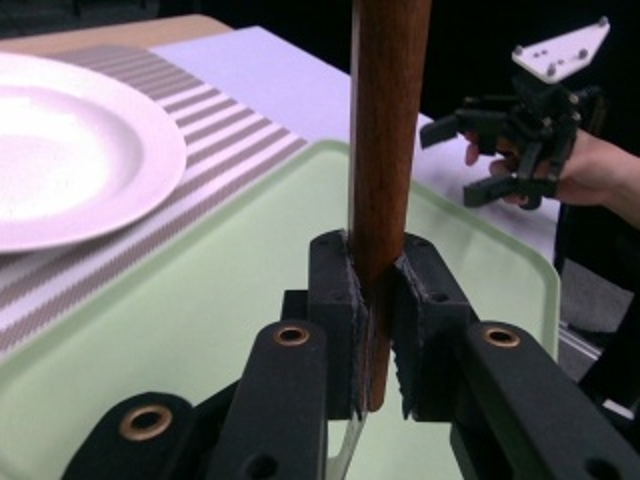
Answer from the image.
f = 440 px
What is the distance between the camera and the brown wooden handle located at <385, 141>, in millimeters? roughly 77 millimeters
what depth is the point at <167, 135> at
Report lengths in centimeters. roughly 33.3 centimeters
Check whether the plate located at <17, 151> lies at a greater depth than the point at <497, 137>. no
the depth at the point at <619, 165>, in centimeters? roughly 39.6 centimeters
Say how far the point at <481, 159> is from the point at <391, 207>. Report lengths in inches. roughly 20.7 inches
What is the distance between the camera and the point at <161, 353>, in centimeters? roughly 23.9 centimeters
